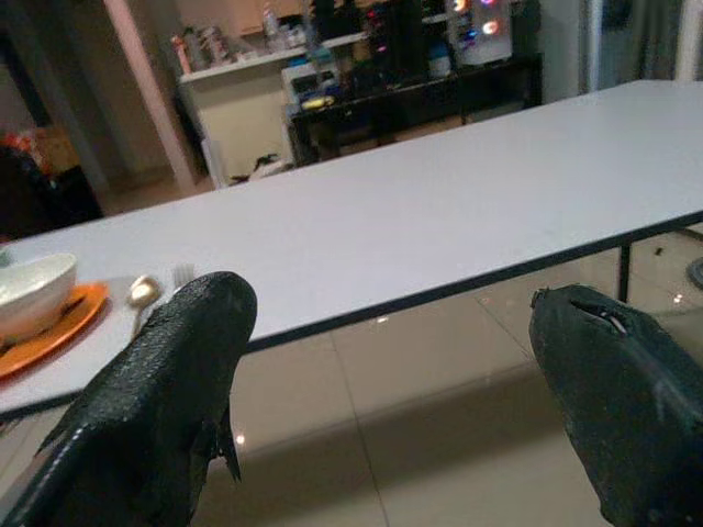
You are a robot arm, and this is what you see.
How far back from the lens is the spot at pixel x=559, y=244 in inches? Reply in plain English.
Close to 17.5 in.
hey which is further back, the spot at pixel x=524, y=256 or the spot at pixel x=202, y=464
Reply in plain English.
The spot at pixel x=524, y=256 is further.
distance from camera to the spot at pixel x=170, y=333 in inches? Reply in plain English.
Depth: 2.7 in.
The spot at pixel x=74, y=368 or the spot at pixel x=617, y=396, which one's closer? Reply in plain English.
The spot at pixel x=617, y=396, it seems.
